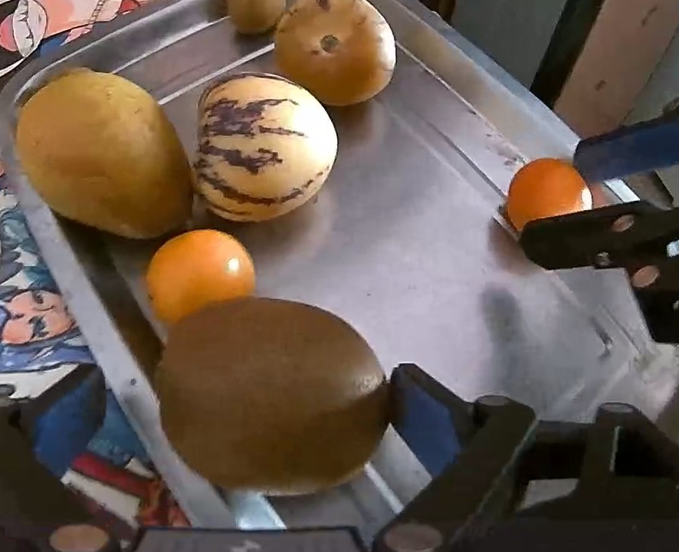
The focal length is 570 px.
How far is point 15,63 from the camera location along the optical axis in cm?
24.2

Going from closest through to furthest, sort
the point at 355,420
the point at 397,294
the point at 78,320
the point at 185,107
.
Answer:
the point at 355,420
the point at 78,320
the point at 397,294
the point at 185,107

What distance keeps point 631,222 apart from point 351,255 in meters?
0.102

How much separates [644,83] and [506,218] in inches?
36.73

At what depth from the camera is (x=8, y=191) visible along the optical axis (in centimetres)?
20.5

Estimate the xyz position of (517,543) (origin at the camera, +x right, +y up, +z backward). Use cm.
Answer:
(2.1, -3.0, -5.8)

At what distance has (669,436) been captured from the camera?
0.179m

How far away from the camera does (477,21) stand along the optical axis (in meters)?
0.892

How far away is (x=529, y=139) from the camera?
23.4 centimetres

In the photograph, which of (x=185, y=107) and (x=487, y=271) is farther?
(x=185, y=107)

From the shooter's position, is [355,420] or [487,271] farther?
[487,271]

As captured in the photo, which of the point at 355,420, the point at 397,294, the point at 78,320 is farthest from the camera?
the point at 397,294

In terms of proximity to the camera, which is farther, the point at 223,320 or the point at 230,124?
the point at 230,124

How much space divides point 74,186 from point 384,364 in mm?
118

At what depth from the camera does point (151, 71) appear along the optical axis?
242mm

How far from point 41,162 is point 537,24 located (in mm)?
799

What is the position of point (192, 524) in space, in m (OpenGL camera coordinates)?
(-0.039, -0.072, -0.148)

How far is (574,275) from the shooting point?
0.696ft

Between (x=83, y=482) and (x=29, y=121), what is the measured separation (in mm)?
120

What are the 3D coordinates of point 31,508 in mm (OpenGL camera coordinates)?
(-38, -31, -60)

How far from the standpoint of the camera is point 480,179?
9.03 inches

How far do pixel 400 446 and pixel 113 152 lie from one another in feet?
0.433

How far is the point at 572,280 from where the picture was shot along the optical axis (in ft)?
0.693
